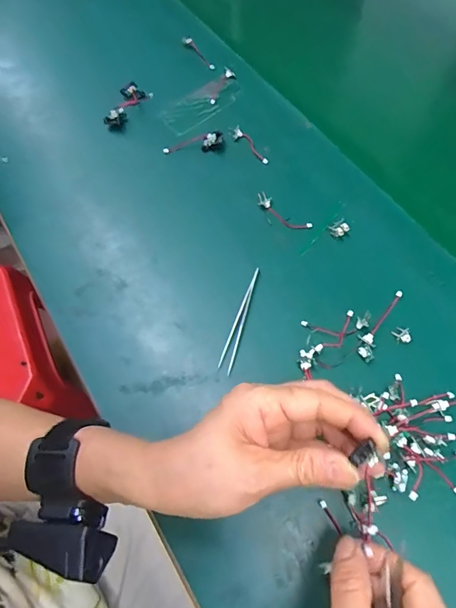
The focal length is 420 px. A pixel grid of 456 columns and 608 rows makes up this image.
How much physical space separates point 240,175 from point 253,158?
30 millimetres

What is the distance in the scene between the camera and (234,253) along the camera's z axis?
1.329 ft

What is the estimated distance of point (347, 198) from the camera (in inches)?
16.93

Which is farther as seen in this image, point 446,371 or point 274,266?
point 274,266

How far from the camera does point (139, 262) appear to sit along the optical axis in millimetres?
408

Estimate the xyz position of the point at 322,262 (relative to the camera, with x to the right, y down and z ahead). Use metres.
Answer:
(0.090, -0.039, 0.400)

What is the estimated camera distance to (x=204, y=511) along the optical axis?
24.0cm

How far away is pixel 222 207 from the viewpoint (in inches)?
16.94

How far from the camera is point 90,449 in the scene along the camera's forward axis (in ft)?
0.899

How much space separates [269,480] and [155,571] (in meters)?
0.282

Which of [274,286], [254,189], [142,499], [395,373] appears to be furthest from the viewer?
[254,189]

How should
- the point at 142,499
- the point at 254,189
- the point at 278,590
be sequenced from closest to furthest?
the point at 142,499, the point at 278,590, the point at 254,189

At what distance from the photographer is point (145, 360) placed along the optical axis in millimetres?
368

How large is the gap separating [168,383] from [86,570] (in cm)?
14.3

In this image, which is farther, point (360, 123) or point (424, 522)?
point (360, 123)

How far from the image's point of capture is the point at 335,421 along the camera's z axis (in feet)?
0.824

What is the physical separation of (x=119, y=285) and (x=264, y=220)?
0.158m

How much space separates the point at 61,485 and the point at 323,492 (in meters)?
0.183

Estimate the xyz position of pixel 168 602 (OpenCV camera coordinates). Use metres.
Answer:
(-0.062, 0.314, 0.442)

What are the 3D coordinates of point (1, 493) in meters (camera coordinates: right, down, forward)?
(-0.170, 0.142, 0.315)

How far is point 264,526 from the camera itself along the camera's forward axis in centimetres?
30.2

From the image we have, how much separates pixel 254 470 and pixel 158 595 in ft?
1.004

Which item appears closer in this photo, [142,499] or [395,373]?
[142,499]
